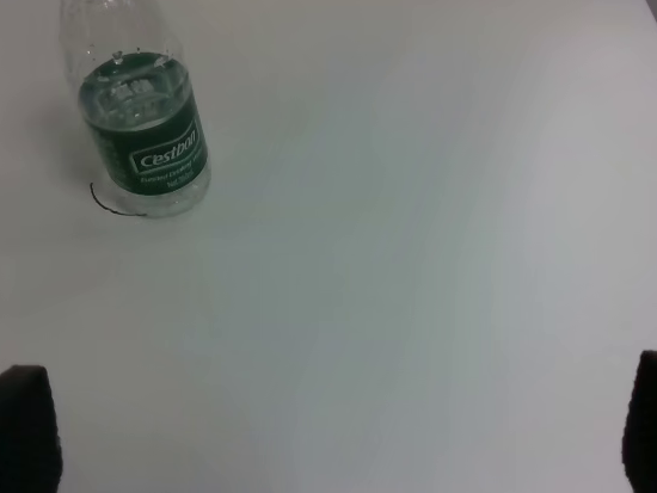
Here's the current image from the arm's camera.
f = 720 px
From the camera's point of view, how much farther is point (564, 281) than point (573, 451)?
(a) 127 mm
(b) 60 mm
(b) 60 mm

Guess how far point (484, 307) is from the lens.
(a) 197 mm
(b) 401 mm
(b) 401 mm

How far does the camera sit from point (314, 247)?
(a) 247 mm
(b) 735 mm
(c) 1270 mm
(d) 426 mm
(d) 426 mm

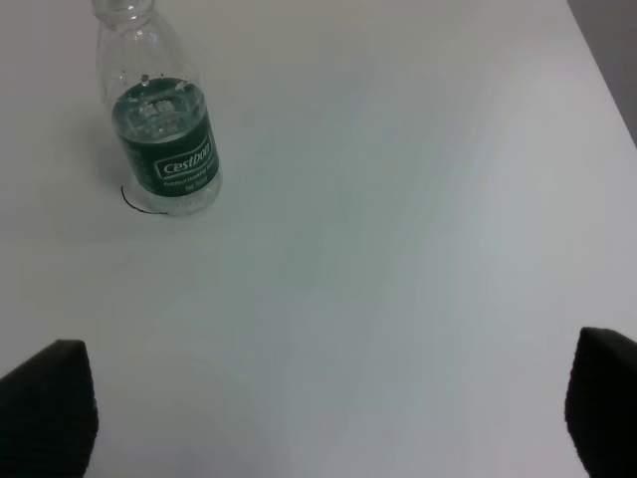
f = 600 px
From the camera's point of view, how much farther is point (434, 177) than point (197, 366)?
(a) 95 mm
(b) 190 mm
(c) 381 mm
(a) 95 mm

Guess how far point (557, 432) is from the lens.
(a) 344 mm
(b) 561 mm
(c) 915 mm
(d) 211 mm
(a) 344 mm

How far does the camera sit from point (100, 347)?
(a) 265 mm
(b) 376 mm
(b) 376 mm

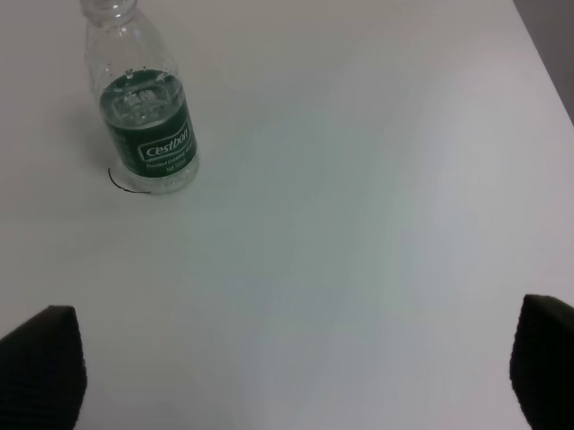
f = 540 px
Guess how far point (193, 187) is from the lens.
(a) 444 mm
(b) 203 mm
(a) 444 mm

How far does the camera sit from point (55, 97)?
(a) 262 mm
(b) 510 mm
(b) 510 mm

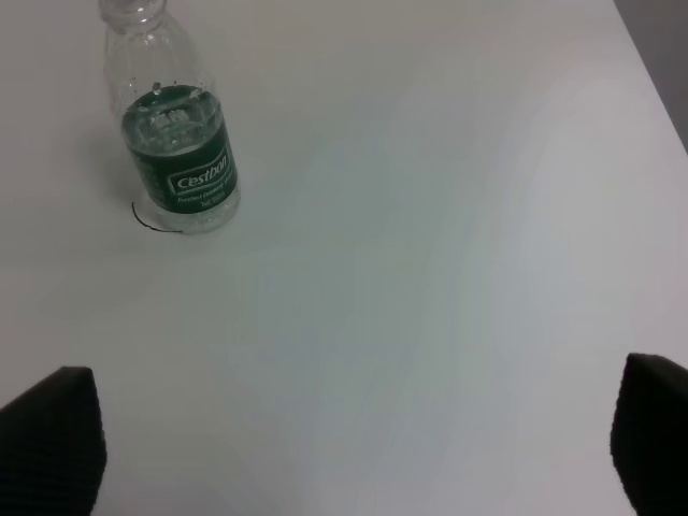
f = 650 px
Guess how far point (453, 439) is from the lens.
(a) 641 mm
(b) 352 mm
(b) 352 mm

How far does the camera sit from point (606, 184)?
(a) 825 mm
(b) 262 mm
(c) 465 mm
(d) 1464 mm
(c) 465 mm

